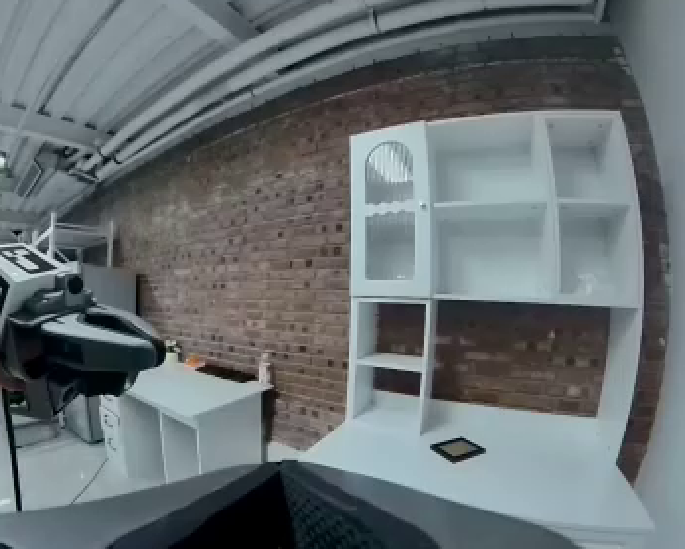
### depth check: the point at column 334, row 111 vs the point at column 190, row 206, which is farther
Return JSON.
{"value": "point at column 190, row 206"}

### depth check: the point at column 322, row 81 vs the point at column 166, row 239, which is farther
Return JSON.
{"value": "point at column 166, row 239"}

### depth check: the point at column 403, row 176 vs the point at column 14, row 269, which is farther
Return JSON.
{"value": "point at column 403, row 176"}

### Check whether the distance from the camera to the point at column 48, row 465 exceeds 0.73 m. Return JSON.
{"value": true}

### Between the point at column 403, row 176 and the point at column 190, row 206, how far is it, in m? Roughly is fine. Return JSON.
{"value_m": 1.6}

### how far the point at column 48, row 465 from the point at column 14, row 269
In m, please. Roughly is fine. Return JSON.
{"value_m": 2.5}

